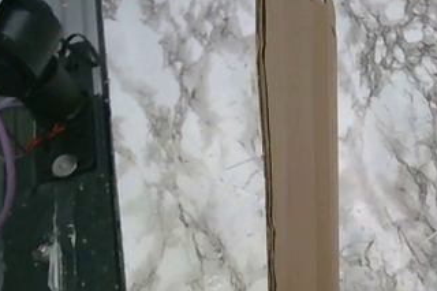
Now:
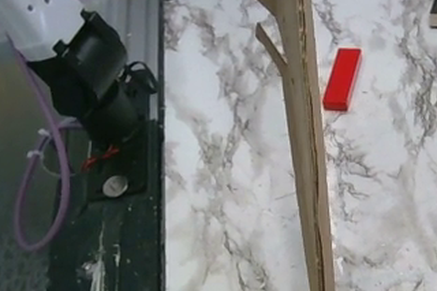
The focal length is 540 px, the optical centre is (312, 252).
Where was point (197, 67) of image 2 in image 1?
[138, 37]
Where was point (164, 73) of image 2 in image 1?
[105, 44]
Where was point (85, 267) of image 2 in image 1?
[41, 249]
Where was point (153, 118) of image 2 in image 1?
[97, 92]
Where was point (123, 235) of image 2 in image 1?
[77, 215]
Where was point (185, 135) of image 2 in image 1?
[131, 109]
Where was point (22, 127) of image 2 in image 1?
out of view
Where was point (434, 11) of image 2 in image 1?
out of view
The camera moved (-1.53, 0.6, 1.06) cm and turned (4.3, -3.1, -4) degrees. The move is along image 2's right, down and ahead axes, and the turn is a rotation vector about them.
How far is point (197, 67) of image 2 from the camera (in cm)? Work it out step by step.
Match in image 1: (138, 37)
Lens distortion: small
Corrected for the turn = (138, 37) rotated by (-4.3, 3.1, 4) degrees = (187, 75)
Disparity in x = 187 - 197 = -10 px
Pixels from centre = 187 - 312 = -125 px
Depth = (focal length * move right - pixels from centre * move ahead) / disparity = (540 * (-1.53) - (-125) * 1.06) / (-10) = (-826.2 - (-132.5)) / (-10) = -693.7 / (-10) = 69.4 cm
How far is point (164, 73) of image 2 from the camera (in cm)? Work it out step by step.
Match in image 1: (105, 44)
Lens distortion: small
Corrected for the turn = (105, 44) rotated by (-4.3, 3.1, 4) degrees = (156, 80)
Disparity in x = 156 - 164 = -8 px, too small to triangulate
Depth ≈ 69.8 cm
